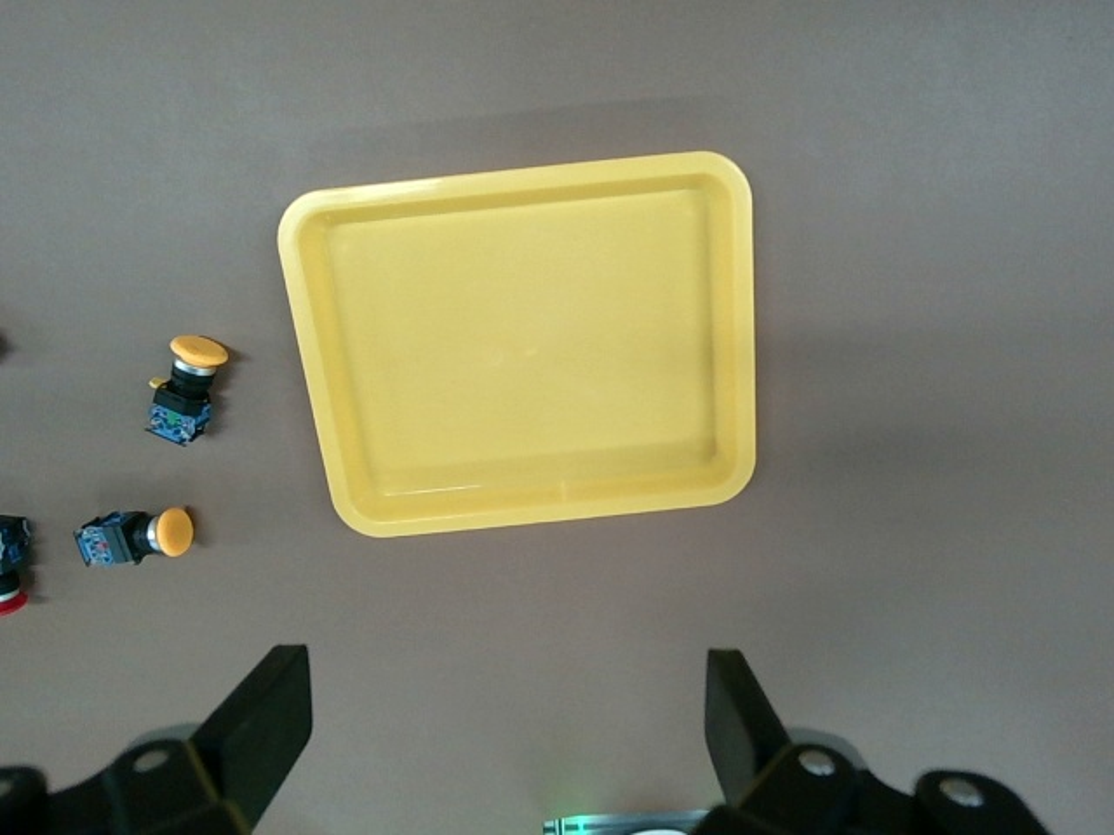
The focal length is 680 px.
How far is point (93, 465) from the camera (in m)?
0.545
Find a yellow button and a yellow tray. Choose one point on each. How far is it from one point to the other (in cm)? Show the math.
Yellow button: pixel (199, 352), depth: about 49.5 cm
Yellow tray: pixel (528, 340), depth: about 52.0 cm
Offset across the image: about 24.2 cm
Depth offset = 52.0 - 49.5 = 2.5 cm
Distance = sqrt(offset across the image^2 + depth offset^2) = sqrt(24.2^2 + 2.5^2) = 24.3 cm
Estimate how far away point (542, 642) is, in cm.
60.0
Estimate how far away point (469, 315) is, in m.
0.514
